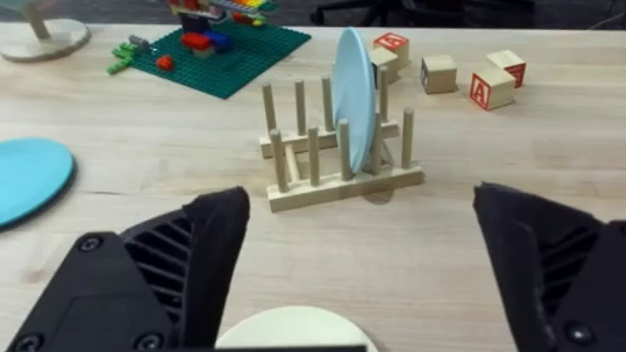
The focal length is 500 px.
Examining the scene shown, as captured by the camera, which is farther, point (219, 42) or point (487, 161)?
point (219, 42)

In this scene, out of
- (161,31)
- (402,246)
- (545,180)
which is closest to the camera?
(402,246)

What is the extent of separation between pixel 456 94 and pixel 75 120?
1.261 feet

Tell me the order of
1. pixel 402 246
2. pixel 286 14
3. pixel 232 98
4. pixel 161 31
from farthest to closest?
pixel 286 14 > pixel 161 31 > pixel 232 98 > pixel 402 246

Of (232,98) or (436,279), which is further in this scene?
(232,98)

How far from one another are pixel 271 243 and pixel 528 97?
30.8 cm

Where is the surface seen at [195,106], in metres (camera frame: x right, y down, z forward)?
(-0.119, -0.071, 0.518)

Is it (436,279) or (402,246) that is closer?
(436,279)

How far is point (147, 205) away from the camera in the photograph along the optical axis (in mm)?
415

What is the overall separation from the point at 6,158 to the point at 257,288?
280mm

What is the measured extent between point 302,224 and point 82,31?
1.446ft

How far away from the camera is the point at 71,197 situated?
0.43 metres

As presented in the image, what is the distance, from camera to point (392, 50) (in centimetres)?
52.8

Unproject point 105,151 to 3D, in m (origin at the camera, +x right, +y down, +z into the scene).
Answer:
(-0.188, -0.023, 0.473)

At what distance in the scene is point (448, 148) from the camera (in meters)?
0.44

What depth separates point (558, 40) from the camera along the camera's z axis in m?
0.58

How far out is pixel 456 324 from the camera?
312mm

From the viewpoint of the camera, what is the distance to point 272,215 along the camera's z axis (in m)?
0.40

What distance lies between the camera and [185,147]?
0.47 metres

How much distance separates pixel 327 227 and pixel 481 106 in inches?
8.50

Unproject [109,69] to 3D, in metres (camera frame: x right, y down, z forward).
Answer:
(-0.227, -0.120, 0.577)

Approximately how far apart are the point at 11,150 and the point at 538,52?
554 millimetres

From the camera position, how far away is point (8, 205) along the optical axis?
421 millimetres
